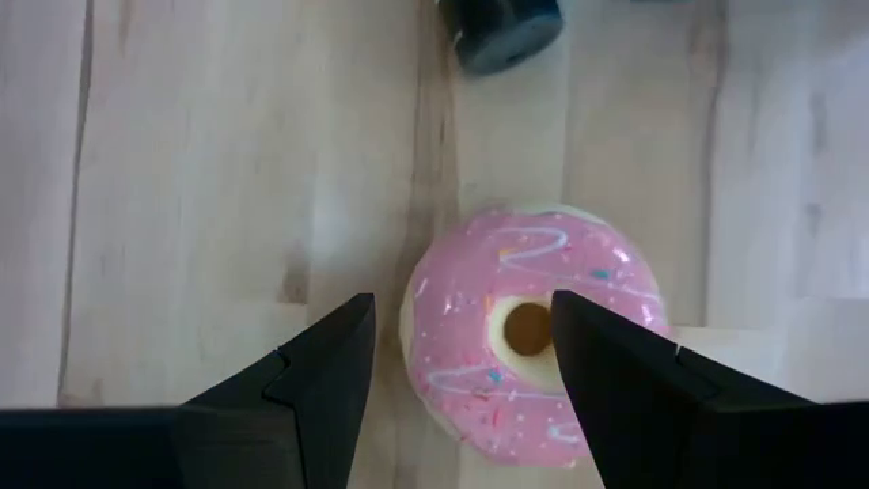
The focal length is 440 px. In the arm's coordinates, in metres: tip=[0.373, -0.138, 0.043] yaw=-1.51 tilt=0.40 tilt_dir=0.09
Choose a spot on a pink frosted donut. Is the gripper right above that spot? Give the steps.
Pink frosted donut: at (535, 333)
Where the gripper would land: (469, 306)
Gap right in the image ≈ 0.021 m
Gap up in the image ≈ -0.009 m
Image right, in the arm's axes = (cos(yaw), sin(yaw)) = (cos(-1.51), sin(-1.51)) = (0.061, -0.998)
Image up, in the arm's axes = (-sin(yaw), cos(yaw)) = (0.998, 0.061)
Move = gap right * image right + gap up * image up = 0.021 * (0.061, -0.998) + (-0.009) * (0.998, 0.061) = (-0.008, -0.022) m
Target = tip + move = (0.373, -0.138) + (-0.008, -0.022) = (0.365, -0.160) m
Length of the move = sqrt((-0.008)^2 + (-0.022)^2) = 0.023 m
Lined up (within 0.02 m)? 0.023 >= 0.02, so no
